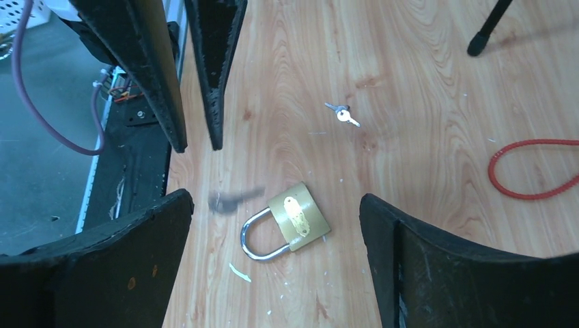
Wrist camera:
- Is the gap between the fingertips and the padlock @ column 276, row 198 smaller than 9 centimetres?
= no
